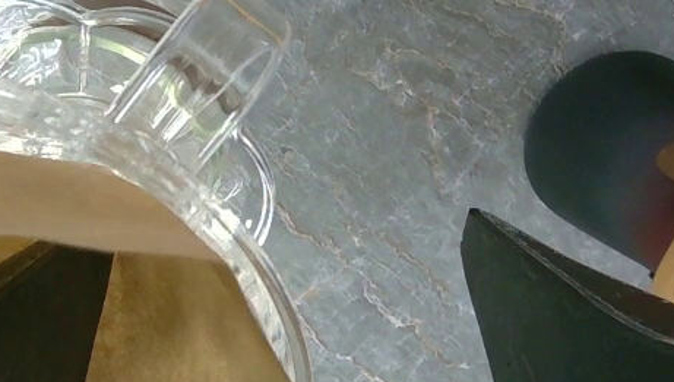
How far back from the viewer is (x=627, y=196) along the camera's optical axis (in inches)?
9.93

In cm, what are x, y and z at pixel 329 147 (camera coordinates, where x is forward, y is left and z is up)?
(30.8, 0.4, 2.2)

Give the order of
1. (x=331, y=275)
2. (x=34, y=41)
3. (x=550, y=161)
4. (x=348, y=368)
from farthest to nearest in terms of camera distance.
1. (x=348, y=368)
2. (x=331, y=275)
3. (x=550, y=161)
4. (x=34, y=41)

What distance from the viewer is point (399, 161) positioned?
316 millimetres

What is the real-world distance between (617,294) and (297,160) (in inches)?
8.71

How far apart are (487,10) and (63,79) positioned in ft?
0.640

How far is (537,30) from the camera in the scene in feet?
0.965

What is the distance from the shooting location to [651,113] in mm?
264

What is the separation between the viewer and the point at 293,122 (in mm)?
299

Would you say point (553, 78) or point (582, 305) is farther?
point (553, 78)

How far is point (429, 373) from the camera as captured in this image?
1.252 feet

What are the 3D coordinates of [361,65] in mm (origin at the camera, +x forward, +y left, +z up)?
(291, -11, 58)

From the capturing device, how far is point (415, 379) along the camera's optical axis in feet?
1.256

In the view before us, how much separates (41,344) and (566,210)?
25.7 cm

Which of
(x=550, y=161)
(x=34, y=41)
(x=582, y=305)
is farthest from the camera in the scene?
(x=550, y=161)

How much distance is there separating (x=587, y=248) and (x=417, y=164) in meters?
0.112

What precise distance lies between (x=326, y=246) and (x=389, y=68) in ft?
0.327

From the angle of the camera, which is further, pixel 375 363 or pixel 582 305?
pixel 375 363

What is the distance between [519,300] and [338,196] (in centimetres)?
20.6

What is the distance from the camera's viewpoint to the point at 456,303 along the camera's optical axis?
1.182 ft

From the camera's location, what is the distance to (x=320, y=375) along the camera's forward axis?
37.2 cm

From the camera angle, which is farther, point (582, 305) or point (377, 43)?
point (377, 43)

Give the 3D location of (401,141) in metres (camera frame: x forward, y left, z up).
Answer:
(0.311, -0.031, 0.025)
